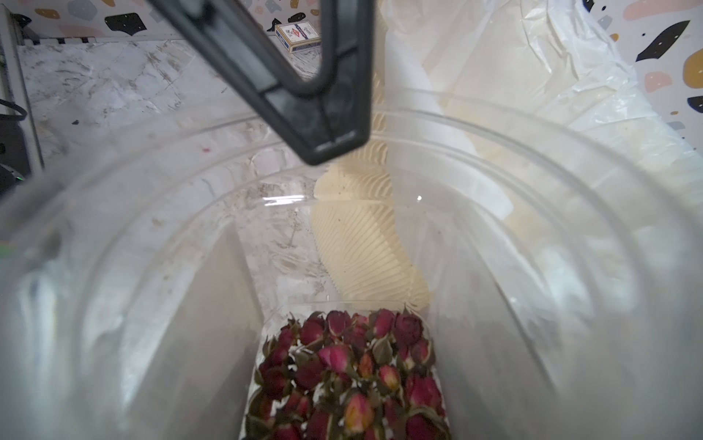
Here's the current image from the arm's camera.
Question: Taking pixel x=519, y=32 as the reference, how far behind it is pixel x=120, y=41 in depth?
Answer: 0.168m.

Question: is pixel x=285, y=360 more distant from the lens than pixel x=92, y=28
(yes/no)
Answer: No.

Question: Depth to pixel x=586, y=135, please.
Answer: 0.240m.

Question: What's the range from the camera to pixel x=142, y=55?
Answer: 0.422m.

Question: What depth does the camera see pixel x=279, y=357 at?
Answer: 0.075m.

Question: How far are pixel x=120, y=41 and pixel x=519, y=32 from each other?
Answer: 0.598m.

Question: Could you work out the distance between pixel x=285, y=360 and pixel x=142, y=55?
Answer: 0.567m.

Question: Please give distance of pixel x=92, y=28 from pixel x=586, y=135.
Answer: 0.764m.

